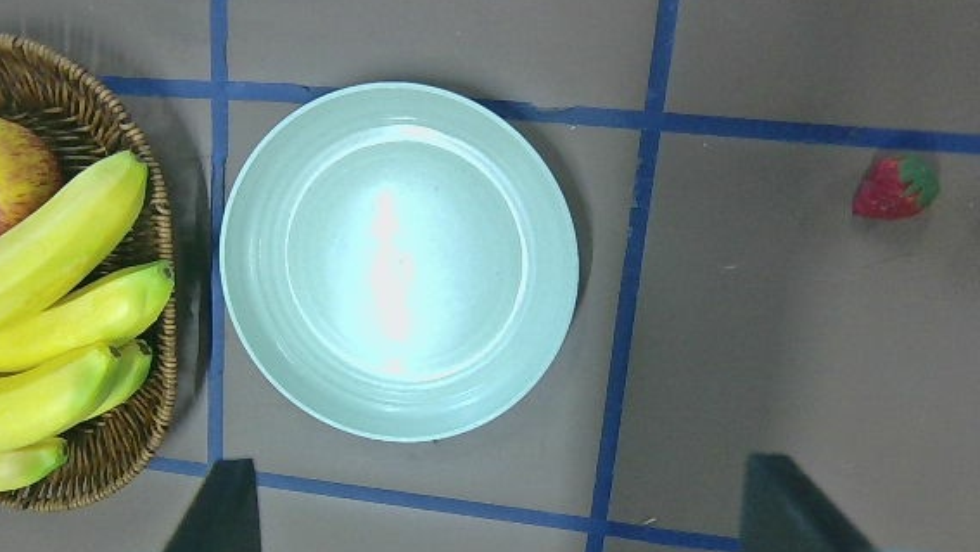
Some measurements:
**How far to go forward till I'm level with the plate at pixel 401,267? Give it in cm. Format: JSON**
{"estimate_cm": 29.5}

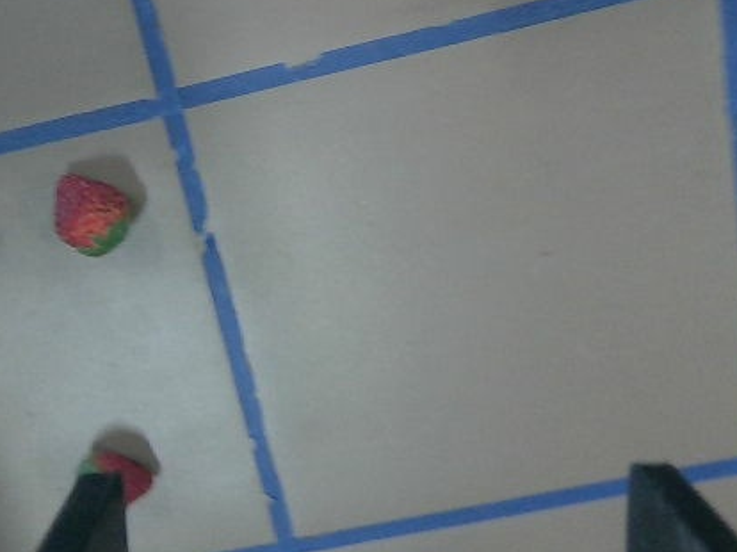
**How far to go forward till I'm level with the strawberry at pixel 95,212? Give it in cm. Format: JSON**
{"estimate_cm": 19.8}

